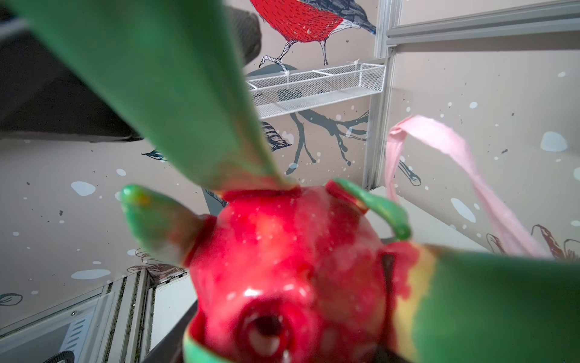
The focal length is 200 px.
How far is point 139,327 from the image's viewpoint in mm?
409

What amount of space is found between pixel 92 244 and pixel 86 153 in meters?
0.199

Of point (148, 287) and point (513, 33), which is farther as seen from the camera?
point (148, 287)

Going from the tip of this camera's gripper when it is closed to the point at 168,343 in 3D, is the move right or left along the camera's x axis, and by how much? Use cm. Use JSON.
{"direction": "left", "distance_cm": 3.4}

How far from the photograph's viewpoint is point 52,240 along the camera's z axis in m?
0.412

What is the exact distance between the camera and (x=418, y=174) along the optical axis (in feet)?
1.933

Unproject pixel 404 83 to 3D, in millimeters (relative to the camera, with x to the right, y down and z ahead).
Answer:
(312, -239, 550)

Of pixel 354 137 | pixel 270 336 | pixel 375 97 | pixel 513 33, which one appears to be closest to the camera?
pixel 270 336

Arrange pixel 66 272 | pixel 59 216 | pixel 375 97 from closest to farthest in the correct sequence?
pixel 59 216 < pixel 66 272 < pixel 375 97

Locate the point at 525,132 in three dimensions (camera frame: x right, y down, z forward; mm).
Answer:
(438, -80, 375)

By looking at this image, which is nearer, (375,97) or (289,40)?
(289,40)

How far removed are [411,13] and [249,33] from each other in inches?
23.18

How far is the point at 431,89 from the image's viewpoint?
495mm

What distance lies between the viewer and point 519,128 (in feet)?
1.254

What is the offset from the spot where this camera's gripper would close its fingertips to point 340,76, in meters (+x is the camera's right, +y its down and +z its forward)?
(0.126, -0.282, 0.402)

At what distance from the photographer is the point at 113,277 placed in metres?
0.492

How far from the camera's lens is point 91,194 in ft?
1.348

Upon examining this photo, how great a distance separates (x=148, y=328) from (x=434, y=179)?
745 millimetres

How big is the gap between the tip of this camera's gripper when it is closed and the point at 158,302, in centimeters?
49.6

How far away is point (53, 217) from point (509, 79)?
2.966ft

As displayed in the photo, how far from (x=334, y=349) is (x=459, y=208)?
2.039ft

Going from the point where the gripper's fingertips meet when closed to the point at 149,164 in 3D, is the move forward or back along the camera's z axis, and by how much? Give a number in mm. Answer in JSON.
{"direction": "forward", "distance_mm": 339}

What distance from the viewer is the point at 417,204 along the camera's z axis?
615 mm

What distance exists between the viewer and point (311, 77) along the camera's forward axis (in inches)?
18.22

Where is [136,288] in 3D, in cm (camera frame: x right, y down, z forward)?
(-36.3, 24.3, 48.1)

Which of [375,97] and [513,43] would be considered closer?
[513,43]

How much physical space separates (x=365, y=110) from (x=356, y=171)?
0.640 ft
